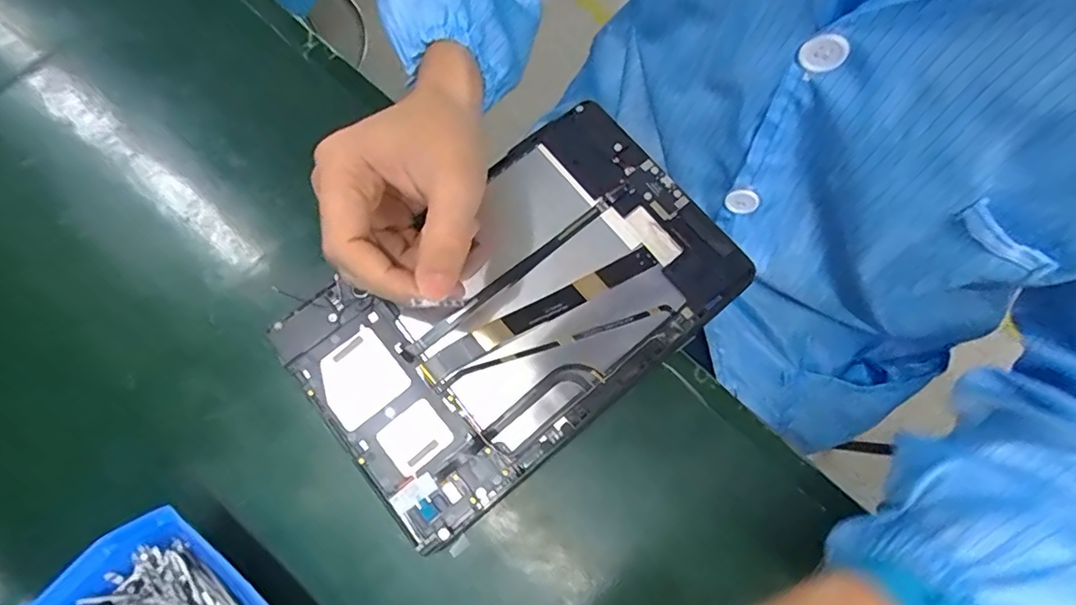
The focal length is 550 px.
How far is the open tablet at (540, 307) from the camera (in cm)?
31.1
